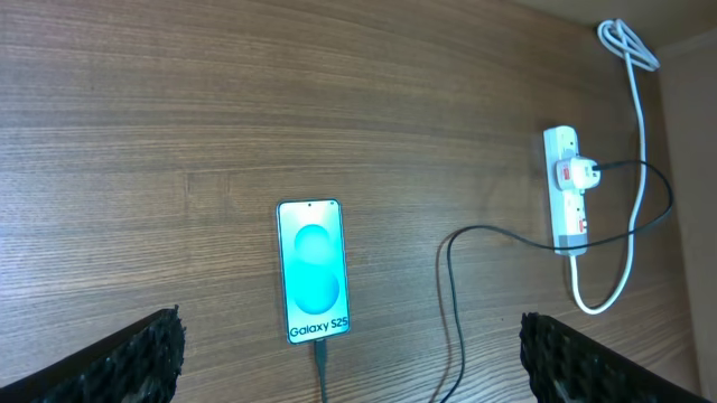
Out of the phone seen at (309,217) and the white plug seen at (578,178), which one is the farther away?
The white plug
